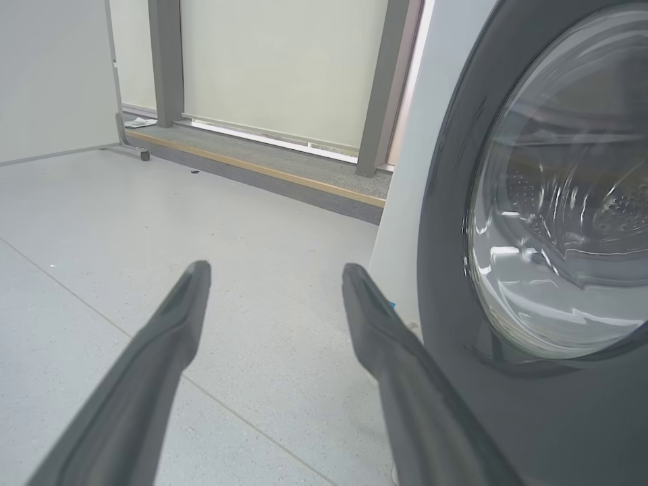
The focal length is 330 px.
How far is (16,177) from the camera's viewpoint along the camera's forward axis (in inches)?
52.20

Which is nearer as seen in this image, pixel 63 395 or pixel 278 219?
pixel 63 395

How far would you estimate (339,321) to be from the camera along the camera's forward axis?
0.837m

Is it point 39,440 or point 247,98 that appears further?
point 247,98

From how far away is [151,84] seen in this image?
6.288ft

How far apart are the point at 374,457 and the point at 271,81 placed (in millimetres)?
1622

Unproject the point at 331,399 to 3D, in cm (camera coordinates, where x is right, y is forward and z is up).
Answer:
(1.1, 64.0, -29.5)

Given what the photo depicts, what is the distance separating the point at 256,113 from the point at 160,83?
2.074ft

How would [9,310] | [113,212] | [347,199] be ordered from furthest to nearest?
[347,199] → [113,212] → [9,310]

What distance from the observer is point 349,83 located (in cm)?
147.1

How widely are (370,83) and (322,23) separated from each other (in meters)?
0.328

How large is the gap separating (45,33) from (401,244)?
1631 mm

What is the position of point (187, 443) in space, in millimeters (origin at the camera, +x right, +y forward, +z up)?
(-218, 516, -322)

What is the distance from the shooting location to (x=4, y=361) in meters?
0.559

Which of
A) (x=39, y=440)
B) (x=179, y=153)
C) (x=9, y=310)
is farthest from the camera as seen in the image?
(x=179, y=153)

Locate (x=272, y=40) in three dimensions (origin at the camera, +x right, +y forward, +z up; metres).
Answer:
(-0.246, 1.536, 0.965)

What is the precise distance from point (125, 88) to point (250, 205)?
57.74 inches

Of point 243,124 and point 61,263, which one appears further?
point 243,124

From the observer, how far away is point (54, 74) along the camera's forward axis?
1.268 metres

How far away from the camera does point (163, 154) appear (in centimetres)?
174.3

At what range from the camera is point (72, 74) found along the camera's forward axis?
52.25 inches

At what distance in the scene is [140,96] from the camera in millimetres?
1998

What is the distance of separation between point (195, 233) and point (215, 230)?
0.073m
